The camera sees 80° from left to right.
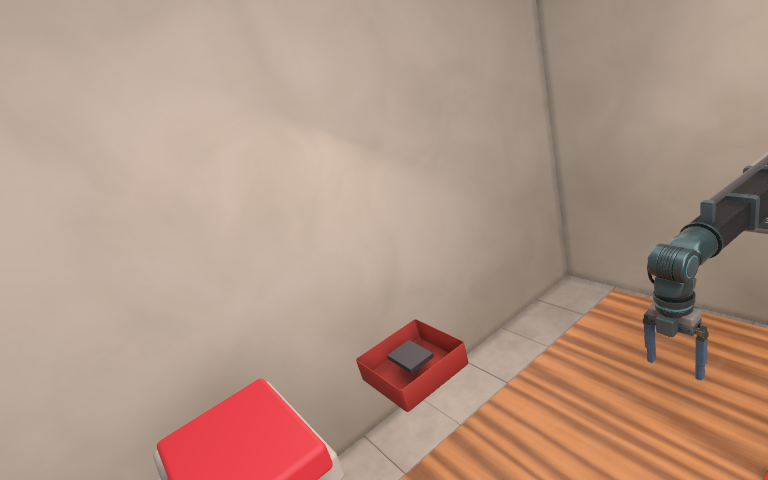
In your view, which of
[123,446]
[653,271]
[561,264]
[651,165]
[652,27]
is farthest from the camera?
[561,264]

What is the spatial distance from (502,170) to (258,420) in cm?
180.4

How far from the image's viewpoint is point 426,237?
82.54 inches

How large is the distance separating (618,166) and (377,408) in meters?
1.66

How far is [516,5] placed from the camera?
7.178ft

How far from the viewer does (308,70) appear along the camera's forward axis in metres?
1.63

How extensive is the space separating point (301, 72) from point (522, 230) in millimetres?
1471

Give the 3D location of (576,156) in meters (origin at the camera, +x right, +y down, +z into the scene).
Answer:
(1.027, -0.445, 2.453)

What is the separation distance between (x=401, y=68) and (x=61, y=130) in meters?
1.20

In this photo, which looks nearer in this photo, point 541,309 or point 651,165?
point 651,165

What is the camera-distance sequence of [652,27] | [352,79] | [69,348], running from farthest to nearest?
[652,27], [352,79], [69,348]

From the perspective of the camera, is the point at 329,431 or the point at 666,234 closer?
the point at 329,431

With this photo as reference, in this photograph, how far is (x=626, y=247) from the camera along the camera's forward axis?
8.040 feet

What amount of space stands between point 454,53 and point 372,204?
0.77 meters

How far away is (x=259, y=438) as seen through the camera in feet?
2.78

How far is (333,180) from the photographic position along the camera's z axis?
1.76 metres

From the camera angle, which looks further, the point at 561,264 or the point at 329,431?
the point at 561,264

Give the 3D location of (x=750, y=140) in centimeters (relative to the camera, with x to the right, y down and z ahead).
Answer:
(145.1, -39.4, 182.1)

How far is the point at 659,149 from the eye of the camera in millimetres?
2106

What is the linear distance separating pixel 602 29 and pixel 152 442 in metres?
2.45

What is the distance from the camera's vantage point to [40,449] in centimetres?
134.1

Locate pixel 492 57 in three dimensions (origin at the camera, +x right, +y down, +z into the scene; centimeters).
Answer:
(50.8, -85.4, 215.2)

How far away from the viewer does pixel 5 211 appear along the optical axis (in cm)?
120.4
